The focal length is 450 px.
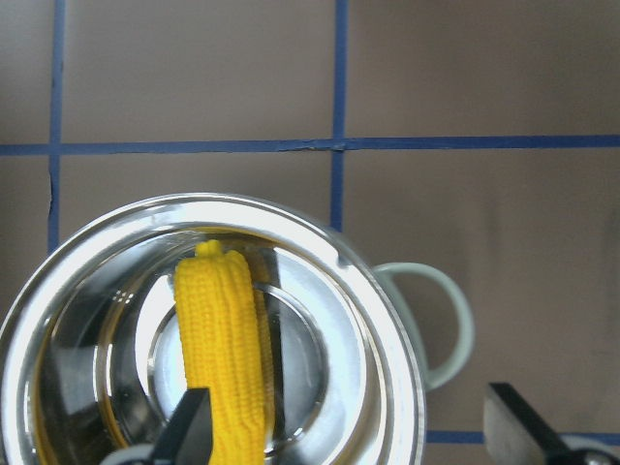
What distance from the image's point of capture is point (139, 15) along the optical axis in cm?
38.1

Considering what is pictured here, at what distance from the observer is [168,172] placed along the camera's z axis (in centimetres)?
37.7

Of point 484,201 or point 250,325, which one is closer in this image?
point 250,325

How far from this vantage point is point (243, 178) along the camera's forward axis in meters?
0.373

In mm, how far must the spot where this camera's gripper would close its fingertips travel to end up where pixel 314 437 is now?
189

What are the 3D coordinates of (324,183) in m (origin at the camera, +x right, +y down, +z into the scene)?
(0.011, -0.041, 0.369)

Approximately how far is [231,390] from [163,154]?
0.205 m

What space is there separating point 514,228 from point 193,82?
0.289 m

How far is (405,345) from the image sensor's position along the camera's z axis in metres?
0.233

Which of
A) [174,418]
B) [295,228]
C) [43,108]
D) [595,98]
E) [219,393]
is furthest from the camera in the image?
[43,108]

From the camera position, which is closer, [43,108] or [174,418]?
[174,418]

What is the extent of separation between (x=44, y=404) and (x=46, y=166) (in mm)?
209

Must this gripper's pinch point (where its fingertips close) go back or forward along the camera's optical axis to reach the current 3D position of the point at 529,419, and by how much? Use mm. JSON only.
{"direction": "back", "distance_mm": 41}

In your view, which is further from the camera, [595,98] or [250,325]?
[595,98]

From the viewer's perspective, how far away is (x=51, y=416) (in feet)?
0.897

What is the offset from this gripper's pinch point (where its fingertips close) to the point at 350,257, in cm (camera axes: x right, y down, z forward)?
(0.8, -4.6, 7.4)

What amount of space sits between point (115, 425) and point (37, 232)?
17.9 cm

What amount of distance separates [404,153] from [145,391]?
0.897 feet

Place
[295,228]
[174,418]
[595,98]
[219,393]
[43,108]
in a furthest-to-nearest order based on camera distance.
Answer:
[43,108], [595,98], [219,393], [295,228], [174,418]

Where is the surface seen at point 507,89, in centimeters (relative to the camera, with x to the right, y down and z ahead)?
(15.8, -11.7, 36.2)

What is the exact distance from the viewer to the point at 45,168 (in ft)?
1.257

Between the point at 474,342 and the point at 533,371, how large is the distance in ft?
0.169

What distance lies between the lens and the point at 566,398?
0.355m

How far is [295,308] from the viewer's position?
0.333 meters

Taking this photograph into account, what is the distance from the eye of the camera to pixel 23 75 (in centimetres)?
38.6

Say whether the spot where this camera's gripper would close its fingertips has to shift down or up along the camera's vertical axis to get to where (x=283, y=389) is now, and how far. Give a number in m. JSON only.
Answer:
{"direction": "down", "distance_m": 0.059}

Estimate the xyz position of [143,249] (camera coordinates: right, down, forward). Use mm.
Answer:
(-104, 10, 281)
